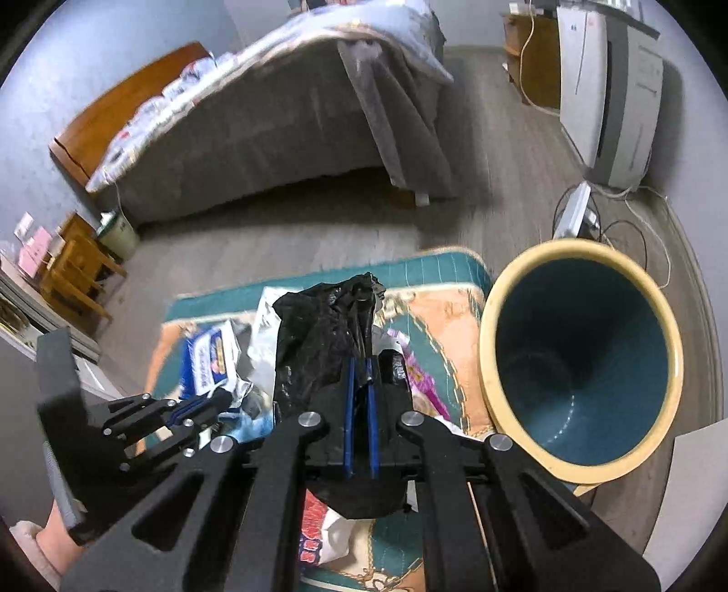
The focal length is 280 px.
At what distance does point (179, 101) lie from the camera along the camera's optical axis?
636mm

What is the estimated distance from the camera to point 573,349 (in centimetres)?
35.5

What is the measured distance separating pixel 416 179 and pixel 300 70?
38.6 cm

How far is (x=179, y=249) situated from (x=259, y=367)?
103.8 cm

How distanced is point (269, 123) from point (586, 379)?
2.903 ft

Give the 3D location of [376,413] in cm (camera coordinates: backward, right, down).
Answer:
(-8.6, 0.5, 3.8)

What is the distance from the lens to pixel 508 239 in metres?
0.592

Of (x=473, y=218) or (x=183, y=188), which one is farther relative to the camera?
(x=183, y=188)

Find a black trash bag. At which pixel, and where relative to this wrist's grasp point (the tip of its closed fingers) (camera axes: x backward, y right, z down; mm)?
(318, 345), offset (-25, -25, -10)

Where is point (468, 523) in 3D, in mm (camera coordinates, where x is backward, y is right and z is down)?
(-40, 22, 46)

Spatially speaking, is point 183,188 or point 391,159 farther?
point 183,188

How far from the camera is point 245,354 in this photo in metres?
0.301

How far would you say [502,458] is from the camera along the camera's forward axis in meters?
0.059

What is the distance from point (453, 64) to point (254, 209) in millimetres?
1912

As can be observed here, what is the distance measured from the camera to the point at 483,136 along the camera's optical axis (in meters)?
0.846

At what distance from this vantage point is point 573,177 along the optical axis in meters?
0.633

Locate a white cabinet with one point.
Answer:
(610,91)

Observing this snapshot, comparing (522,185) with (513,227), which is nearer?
(513,227)

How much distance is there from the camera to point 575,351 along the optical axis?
35.3cm

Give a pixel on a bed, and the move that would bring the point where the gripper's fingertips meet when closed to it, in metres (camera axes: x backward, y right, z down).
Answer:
[272, 114], offset (-0.442, -0.222, -0.500)
